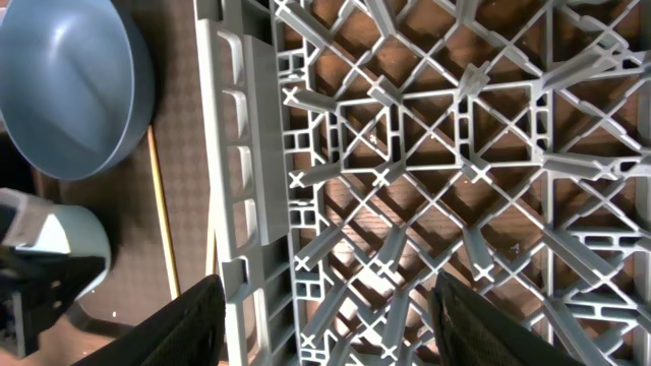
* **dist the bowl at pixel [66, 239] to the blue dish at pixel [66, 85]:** 180 millimetres
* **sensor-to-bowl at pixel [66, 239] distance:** 334 millimetres
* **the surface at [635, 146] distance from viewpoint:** 209 millimetres
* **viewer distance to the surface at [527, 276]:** 244 millimetres
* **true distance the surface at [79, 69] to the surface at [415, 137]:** 379 millimetres
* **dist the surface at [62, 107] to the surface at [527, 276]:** 503 millimetres
